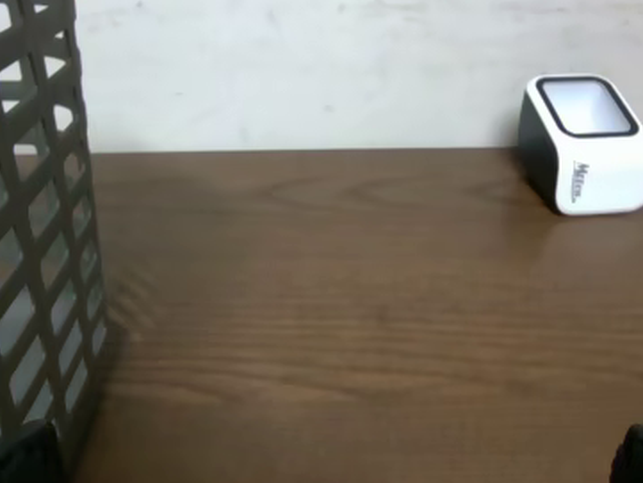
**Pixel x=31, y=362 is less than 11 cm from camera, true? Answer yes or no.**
no

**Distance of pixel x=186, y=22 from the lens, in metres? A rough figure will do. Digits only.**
0.55

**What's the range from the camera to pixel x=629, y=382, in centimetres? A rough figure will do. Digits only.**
33

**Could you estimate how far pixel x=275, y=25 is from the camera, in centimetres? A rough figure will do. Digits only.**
55

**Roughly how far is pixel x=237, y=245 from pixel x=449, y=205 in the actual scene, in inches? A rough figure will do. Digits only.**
7

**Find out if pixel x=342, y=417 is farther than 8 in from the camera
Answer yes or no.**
yes

